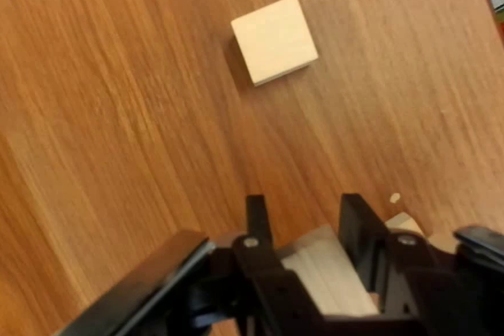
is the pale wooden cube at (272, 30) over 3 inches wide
Nope.
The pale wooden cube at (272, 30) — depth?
189 millimeters or so.
